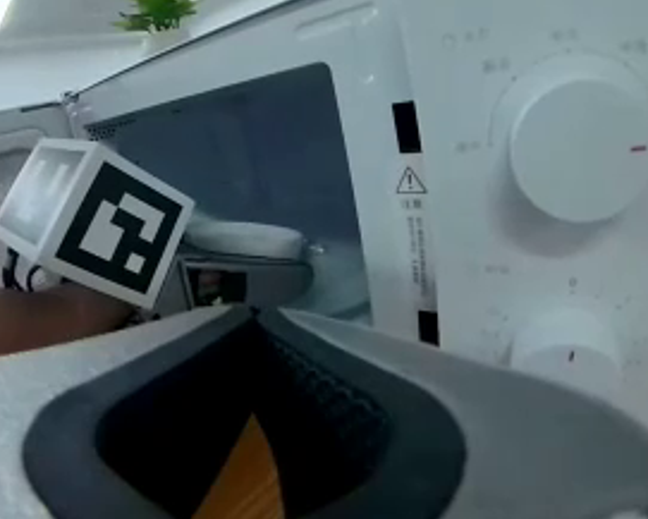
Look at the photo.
lens-to-point (405,426) distance: 7 cm
point (510,307) observed depth: 13 cm
spatial distance point (508,226) to point (159,218): 15 cm
depth at point (58,290): 18 cm
3D distance between point (405,426) and point (512,359): 8 cm
depth to point (512,359): 13 cm
sensor-to-point (508,226) distance: 12 cm
